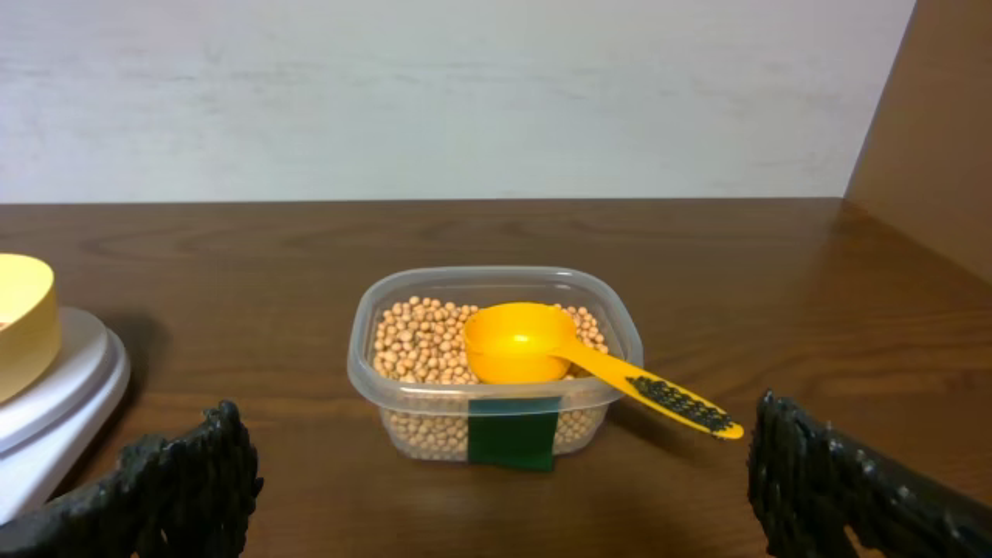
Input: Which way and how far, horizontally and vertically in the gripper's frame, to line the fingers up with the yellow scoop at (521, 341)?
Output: Right: 1.6 centimetres and down: 8.1 centimetres.
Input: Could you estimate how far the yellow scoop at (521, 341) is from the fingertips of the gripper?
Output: 19.1 centimetres.
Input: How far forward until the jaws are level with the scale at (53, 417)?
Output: 13.9 centimetres.
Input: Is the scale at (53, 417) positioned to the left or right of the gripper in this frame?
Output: Left.
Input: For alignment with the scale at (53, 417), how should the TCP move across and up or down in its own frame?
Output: Left: 23.7 centimetres and down: 11.0 centimetres.
